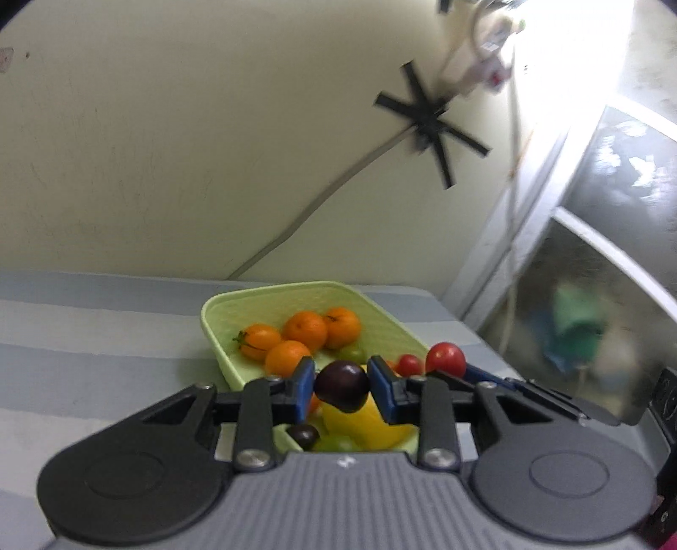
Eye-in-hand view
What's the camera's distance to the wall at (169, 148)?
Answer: 9 inches.
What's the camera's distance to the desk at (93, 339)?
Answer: 8 inches.
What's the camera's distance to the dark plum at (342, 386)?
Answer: 5 inches.
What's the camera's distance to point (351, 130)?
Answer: 13 inches.
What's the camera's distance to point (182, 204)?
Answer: 11 inches.
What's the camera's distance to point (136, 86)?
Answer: 7 inches.
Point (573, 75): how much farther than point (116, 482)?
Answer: 14 inches.
